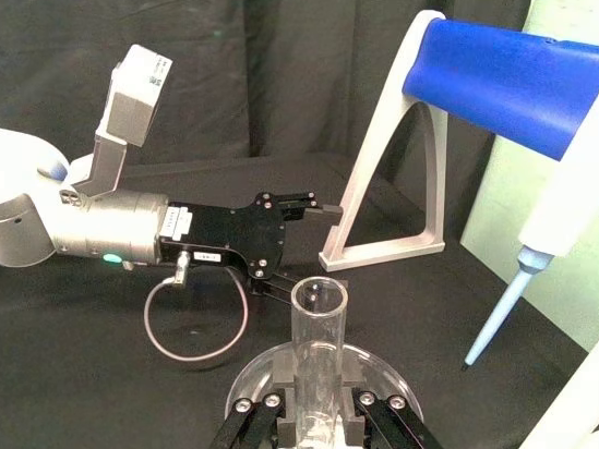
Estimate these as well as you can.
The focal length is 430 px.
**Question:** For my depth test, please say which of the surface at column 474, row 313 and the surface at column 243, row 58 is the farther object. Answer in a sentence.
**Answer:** Checking the surface at column 474, row 313 against the surface at column 243, row 58, the farther from the camera turns out to be the surface at column 243, row 58.

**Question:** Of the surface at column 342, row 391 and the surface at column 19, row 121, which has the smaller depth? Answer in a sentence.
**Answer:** The nearer to the camera, of the surface at column 342, row 391 and the surface at column 19, row 121, is the surface at column 342, row 391.

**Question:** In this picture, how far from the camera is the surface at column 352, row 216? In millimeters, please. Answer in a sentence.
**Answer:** The distance between the lens and the surface at column 352, row 216 is 478 millimeters.

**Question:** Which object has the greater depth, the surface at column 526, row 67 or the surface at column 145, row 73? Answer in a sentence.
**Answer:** Between the surface at column 145, row 73 and the surface at column 526, row 67, the one that lies farther from the camera is the surface at column 526, row 67.

